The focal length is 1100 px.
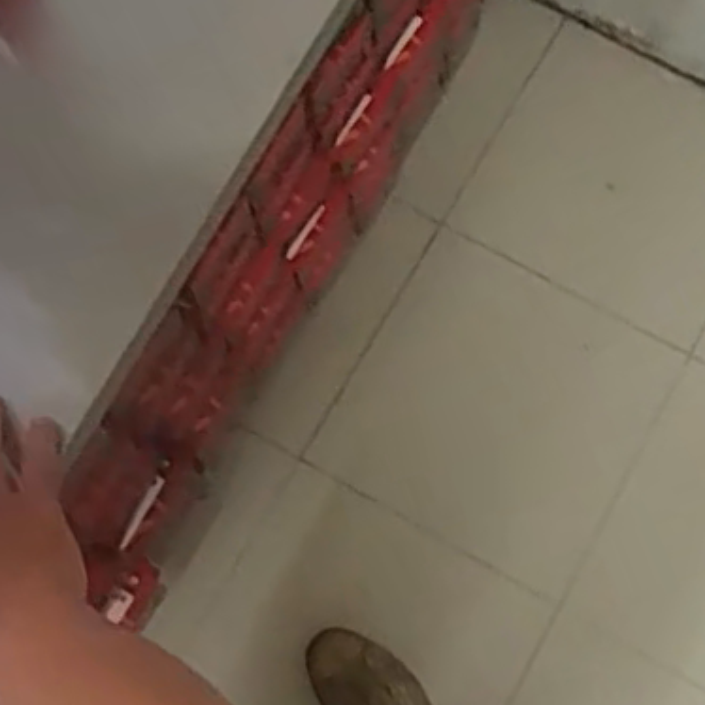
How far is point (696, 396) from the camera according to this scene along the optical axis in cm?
146.2

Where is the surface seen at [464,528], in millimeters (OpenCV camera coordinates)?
(157, 247, 1531)

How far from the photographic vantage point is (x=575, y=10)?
1632 millimetres

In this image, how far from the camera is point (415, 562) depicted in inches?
60.51

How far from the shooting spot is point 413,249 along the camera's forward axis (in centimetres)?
158.7

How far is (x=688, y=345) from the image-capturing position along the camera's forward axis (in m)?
1.47

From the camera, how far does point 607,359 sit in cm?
147.6

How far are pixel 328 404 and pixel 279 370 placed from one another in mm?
92

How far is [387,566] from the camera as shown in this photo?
153.8 centimetres

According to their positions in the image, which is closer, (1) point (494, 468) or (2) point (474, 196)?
(1) point (494, 468)

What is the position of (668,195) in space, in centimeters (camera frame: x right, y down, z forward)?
(46.4, -23.1, 160.6)

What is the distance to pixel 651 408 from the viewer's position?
1.47m

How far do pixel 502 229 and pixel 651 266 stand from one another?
22.7cm

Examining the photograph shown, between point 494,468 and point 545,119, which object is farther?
point 545,119

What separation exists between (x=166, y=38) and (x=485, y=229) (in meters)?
0.78

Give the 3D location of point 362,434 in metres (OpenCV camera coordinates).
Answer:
(0.015, 0.113, 1.506)

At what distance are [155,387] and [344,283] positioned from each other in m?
0.55

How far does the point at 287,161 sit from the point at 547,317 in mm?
517

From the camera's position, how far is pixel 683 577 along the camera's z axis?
149.1 cm

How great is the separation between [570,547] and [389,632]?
28.0 cm
